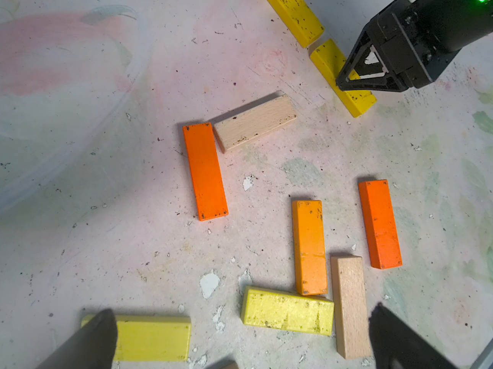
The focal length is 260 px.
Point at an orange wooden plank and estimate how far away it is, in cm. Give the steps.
Location: (385, 254)
Edge pixels: (365, 226), (395, 221)
Span in pixels = sqrt((395 - 365)^2 + (226 - 221)^2) = 30 px
True span ≈ 3.3 cm
Distance from the camera = focal length * true span / span in pixels = 260 * 3.3 / 30 = 28.6 cm
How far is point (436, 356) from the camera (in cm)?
6.7
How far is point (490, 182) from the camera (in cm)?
33.8
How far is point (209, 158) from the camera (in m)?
0.251
